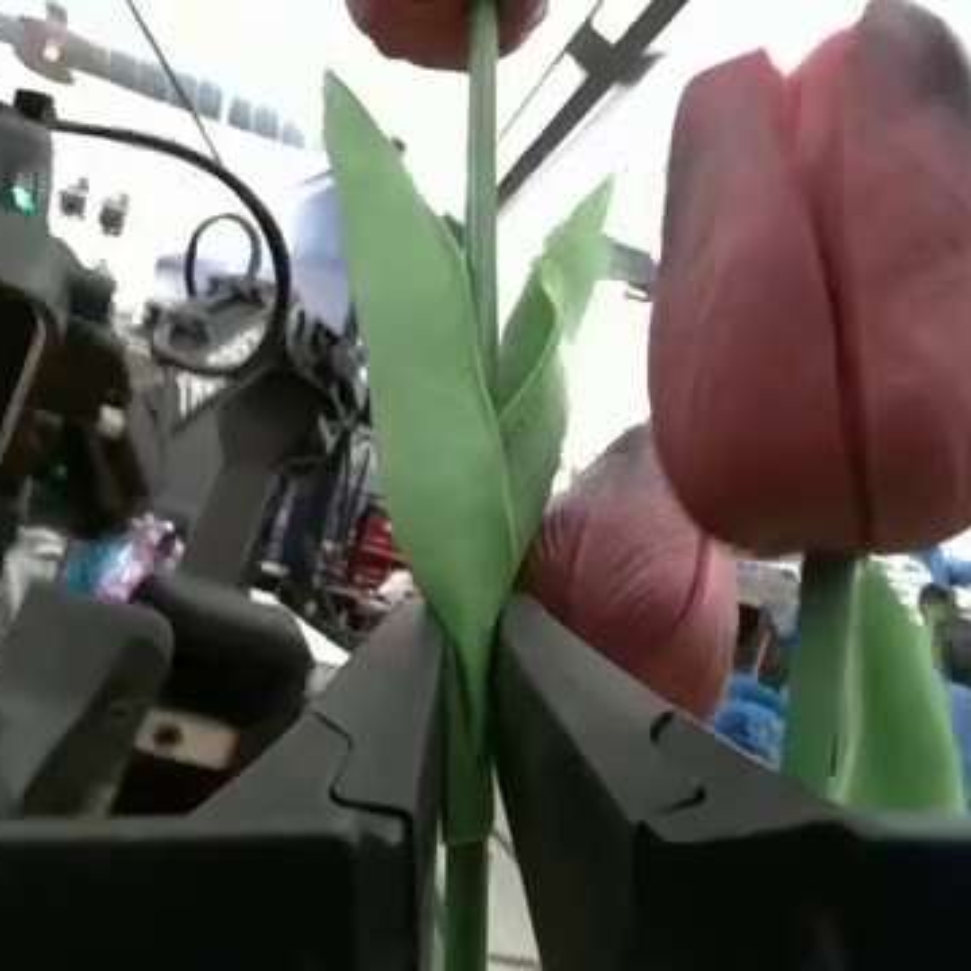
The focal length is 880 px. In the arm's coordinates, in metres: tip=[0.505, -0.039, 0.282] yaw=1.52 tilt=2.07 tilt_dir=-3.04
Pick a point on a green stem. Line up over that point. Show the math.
Green stem: pixel (473, 608)
Spot straight below the gripper: (468, 637)
Gap right in the picture ≈ -0.001 m
Gap up in the picture ≈ -0.011 m, ignoring height (the point only appears above the landing spot because of the viewpoint)
Picture right, in the arm's axes = (cos(yaw), sin(yaw)) = (cos(1.52), sin(1.52)) = (0.051, 0.999)
Picture up, in the arm's axes = (-sin(yaw), cos(yaw)) = (-0.999, 0.051)
Move = gap right · picture right + gap up · picture up = -0.001 · (0.051, 0.999) + (-0.011) · (-0.999, 0.051) = (0.011, -0.002) m
Goal = tip + move = (0.505, -0.039) + (0.011, -0.002) = (0.516, -0.041) m
Length of the move = √(0.011² + (-0.002)²) = 0.011 m
Lined up before moving (within 0.02 m)? 0.011 < 0.02, so yes
